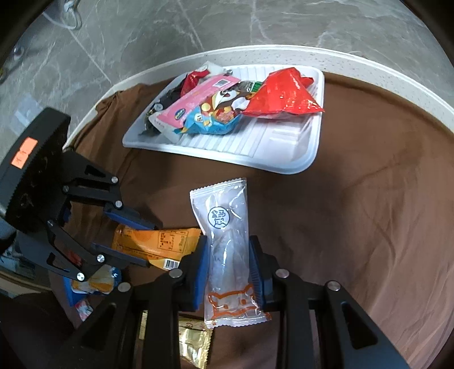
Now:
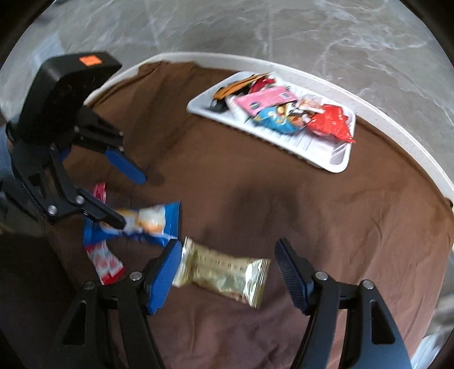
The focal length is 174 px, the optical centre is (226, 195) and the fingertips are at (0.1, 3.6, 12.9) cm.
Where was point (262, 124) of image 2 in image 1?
[197, 132]
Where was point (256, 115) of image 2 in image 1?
[183, 125]
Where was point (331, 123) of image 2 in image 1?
[279, 97]
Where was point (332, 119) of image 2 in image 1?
[280, 90]
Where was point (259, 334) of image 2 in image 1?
out of view
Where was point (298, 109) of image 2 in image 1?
[227, 96]
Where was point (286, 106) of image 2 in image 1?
[213, 98]
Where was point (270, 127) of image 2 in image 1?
[205, 133]
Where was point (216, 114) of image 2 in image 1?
[149, 140]
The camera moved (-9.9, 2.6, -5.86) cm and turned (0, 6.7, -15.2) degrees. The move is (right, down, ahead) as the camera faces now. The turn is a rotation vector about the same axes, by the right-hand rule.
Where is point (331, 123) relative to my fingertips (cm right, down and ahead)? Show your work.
Same point in image 1: (279, 97)
Lens distortion: too large to triangulate
Estimated depth ≈ 21.1 cm
Right of the camera ≈ 15.9 cm
Down from the camera ≈ -10.9 cm
Offset = (right, down, depth) - fingertips = (15.9, -10.9, 21.1) - (0.1, 3.6, 12.9) = (15.8, -14.5, 8.2) cm
If I closed now, would that point be between the fingertips? no
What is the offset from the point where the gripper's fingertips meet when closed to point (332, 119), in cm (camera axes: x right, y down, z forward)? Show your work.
Same point in image 1: (280, 90)
Lens distortion: too large to triangulate
Estimated depth ≈ 21.2 cm
Right of the camera ≈ 16.4 cm
Down from the camera ≈ -11.7 cm
Offset = (right, down, depth) - fingertips = (16.4, -11.7, 21.2) - (0.1, 3.6, 12.9) = (16.3, -15.3, 8.3) cm
If I closed now, would that point be between the fingertips? no
